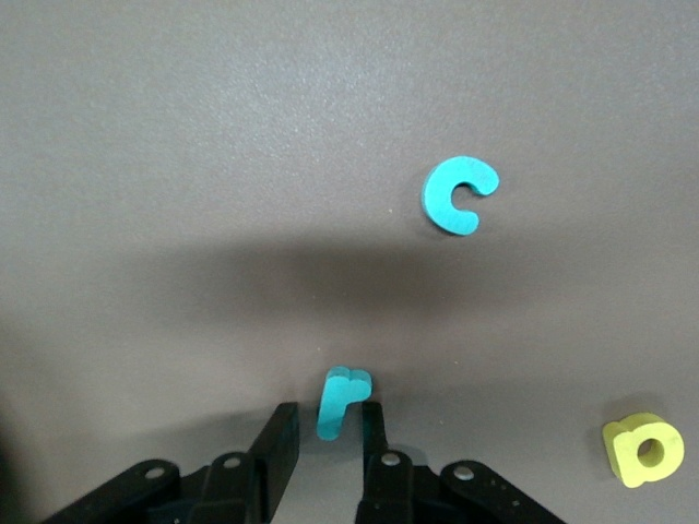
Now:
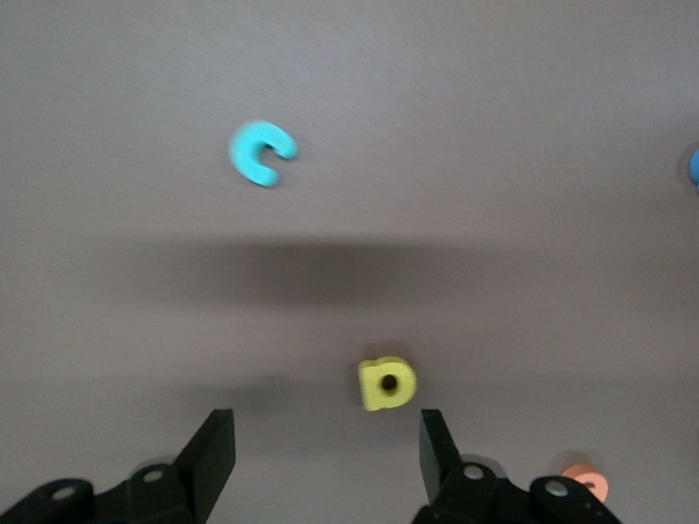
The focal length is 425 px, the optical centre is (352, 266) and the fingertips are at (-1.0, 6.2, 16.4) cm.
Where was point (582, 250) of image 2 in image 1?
out of view
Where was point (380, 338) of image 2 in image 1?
[626, 392]
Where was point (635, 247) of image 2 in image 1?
out of view
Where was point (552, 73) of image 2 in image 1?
out of view
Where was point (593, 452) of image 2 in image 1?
out of view
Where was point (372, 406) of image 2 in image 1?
[633, 481]
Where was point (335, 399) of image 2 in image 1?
[578, 476]
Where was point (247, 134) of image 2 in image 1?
[445, 174]
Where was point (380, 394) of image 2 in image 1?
[641, 465]
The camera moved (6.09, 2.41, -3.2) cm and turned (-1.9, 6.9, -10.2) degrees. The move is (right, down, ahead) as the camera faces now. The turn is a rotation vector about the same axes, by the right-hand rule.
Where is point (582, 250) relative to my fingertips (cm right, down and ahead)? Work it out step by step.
Same point in image 1: out of view, so can't triangulate
Depth by eye ≈ 20.5 cm
Right of the camera = (x - centre x) · depth / focal length = (582 - 352) · 20.5 / 425 = 11.1 cm
Down from the camera = (y - centre y) · depth / focal length = (250 - 266) · 20.5 / 425 = -0.8 cm
Offset = (right, down, depth) - fingertips = (11.1, -0.8, 20.5) - (-1.0, 6.2, 16.4) = (12.1, -7.0, 4.1) cm
Is that point where the fingertips would close? no
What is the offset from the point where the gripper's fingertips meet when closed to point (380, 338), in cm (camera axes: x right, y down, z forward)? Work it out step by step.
Same point in image 1: (626, 392)
Lens distortion: small
With the camera's turn undone = (626, 392) rotated by (1.9, -6.9, 10.2) degrees = (534, 408)
Disparity in x = 534 - 380 = 154 px
Pixels from centre = 534 - 352 = 182 px
Depth = (focal length · move right - pixels from centre · move ahead) / disparity = (425 · 6.09 - 182 · (-3.2)) / 154 = (2588.25 - (-582.4)) / 154 = 3170.65 / 154 = 20.6 cm
Right of the camera = (x - centre x) · depth / focal length = (380 - 352) · 20.6 / 425 = 1.4 cm
Down from the camera = (y - centre y) · depth / focal length = (338 - 266) · 20.6 / 425 = 3.5 cm
Offset = (right, down, depth) - fingertips = (1.4, 3.5, 20.6) - (-1.0, 6.2, 16.4) = (2.4, -2.7, 4.2) cm
Is that point where the fingertips would close? no
